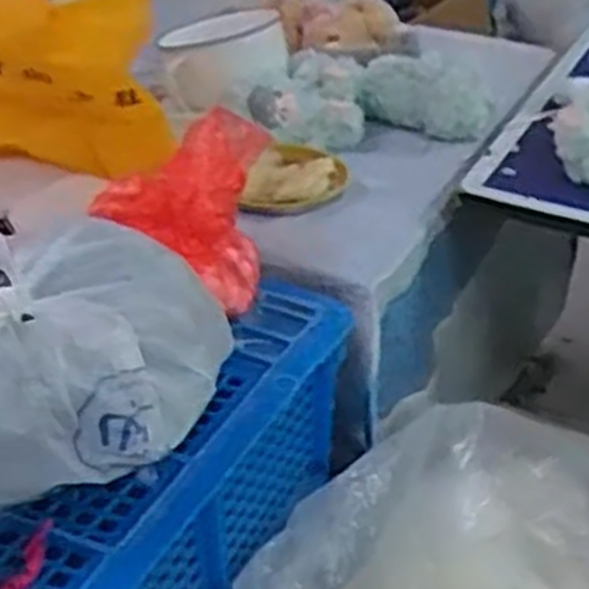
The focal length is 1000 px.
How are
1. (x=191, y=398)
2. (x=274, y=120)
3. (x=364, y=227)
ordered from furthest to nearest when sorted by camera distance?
(x=274, y=120)
(x=364, y=227)
(x=191, y=398)

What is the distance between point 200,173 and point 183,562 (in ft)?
0.977

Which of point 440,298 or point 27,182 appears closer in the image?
point 27,182

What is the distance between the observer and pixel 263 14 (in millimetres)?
1171

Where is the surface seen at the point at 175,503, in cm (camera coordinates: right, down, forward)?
(-7.5, 13.1, 62.0)

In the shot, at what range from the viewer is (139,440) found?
59.1 cm

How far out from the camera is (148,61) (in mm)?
1045

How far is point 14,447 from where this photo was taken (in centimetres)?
55.6

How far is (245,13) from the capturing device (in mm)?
1197

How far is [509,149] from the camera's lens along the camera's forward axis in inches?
39.35

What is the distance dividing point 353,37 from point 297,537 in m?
0.681

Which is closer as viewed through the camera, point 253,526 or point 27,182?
point 253,526

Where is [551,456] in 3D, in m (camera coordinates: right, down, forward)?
(0.213, 0.134, 0.827)

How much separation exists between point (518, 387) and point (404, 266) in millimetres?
646

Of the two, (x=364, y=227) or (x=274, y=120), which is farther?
(x=274, y=120)

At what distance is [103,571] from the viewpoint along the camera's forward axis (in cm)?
58.3

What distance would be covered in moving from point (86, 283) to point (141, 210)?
0.186 metres

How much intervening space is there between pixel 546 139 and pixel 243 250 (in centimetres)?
39.3

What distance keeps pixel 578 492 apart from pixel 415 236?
0.873ft

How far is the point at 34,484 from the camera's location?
1.886ft

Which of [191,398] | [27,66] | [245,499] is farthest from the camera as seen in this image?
[27,66]

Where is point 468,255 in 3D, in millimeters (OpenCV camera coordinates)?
(189, -42, 1099)

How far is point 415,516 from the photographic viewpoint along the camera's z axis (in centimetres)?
75.4
